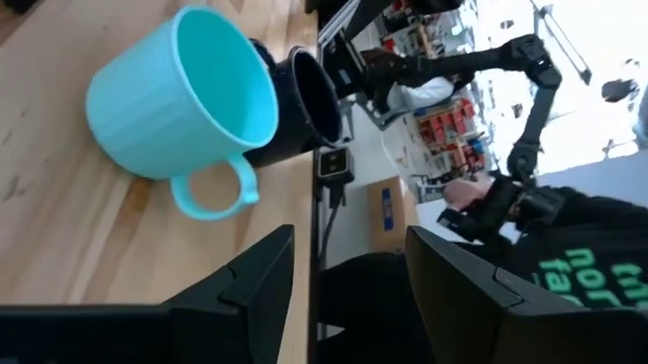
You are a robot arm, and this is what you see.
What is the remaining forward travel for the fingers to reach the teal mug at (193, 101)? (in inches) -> 2.8
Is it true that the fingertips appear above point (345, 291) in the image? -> yes
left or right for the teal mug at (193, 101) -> left
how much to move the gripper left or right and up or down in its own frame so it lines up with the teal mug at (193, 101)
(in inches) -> 3.0 to the left, 1.5 up
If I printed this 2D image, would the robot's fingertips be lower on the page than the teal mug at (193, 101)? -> yes
